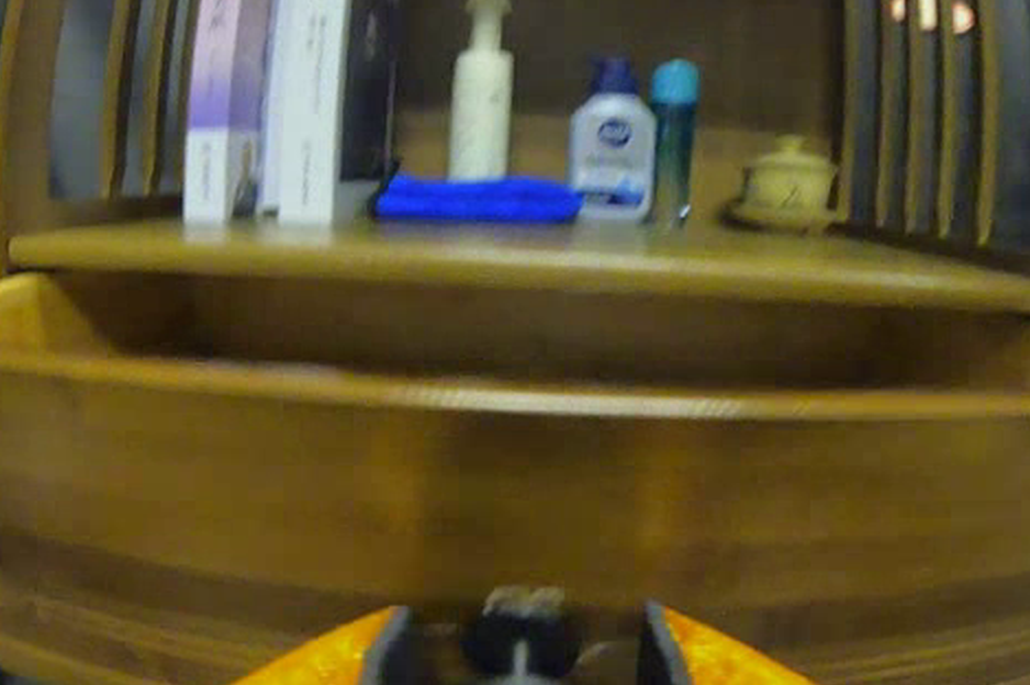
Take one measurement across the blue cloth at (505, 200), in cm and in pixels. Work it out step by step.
True size ≈ 13.5 cm
Edges: (376, 198), (578, 202)
Apparent size = sqrt((578 - 376)^2 + (202 - 198)^2) = 202 px
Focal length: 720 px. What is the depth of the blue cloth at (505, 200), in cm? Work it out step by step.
Distance = focal length * true size / apparent size = 720 * 13.5 / 202 = 48.1 cm
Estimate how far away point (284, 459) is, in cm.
13.6
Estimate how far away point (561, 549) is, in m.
0.141
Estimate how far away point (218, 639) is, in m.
0.147
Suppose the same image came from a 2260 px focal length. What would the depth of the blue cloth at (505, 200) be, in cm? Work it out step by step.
Distance = focal length * true size / apparent size = 2260 * 13.5 / 202 = 151.0 cm
